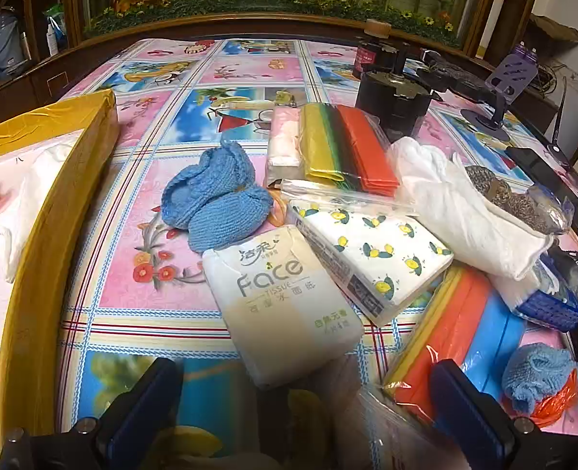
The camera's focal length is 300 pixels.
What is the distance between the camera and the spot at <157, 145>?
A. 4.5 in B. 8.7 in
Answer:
B.
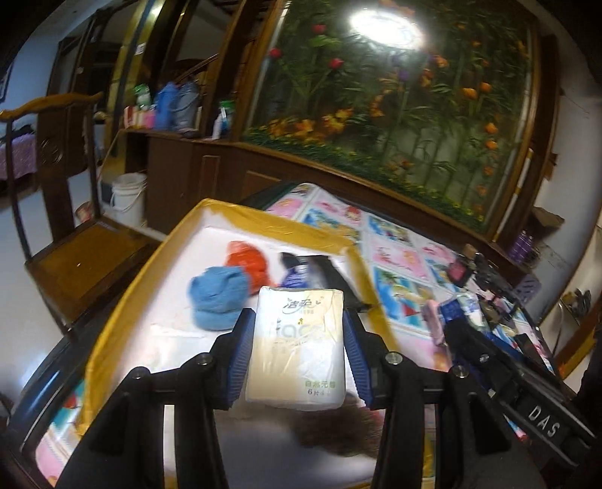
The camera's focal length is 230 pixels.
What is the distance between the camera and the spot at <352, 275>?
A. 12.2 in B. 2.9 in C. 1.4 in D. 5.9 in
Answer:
A.
